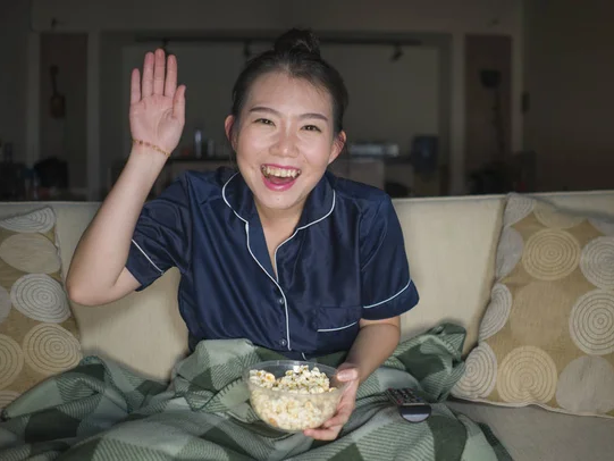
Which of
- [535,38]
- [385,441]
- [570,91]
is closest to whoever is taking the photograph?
[385,441]

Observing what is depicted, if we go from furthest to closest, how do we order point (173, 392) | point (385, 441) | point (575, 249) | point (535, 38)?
point (535, 38) → point (575, 249) → point (173, 392) → point (385, 441)

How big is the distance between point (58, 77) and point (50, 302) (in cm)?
497

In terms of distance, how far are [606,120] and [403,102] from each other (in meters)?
3.04

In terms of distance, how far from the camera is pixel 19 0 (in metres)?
5.61

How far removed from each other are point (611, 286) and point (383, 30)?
499 centimetres

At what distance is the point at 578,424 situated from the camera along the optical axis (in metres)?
1.51

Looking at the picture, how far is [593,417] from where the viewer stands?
5.10 ft

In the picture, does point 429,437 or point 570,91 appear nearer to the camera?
point 429,437

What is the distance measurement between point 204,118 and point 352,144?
1.50m

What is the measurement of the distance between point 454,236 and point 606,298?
1.38 ft

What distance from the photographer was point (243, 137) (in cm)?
137

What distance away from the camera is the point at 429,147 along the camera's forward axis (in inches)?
258

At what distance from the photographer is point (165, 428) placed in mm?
1116

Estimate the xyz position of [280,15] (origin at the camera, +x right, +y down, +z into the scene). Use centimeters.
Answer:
(-24, -198, 609)

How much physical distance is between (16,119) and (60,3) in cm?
114

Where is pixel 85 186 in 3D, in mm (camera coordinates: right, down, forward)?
(-2024, -400, 6047)

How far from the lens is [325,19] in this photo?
611cm

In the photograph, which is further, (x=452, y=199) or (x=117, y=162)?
(x=117, y=162)

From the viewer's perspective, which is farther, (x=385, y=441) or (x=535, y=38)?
(x=535, y=38)

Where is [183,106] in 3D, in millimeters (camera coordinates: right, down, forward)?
(-240, -241, 1285)

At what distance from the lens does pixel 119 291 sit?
53.6 inches

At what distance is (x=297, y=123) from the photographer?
1.36 m
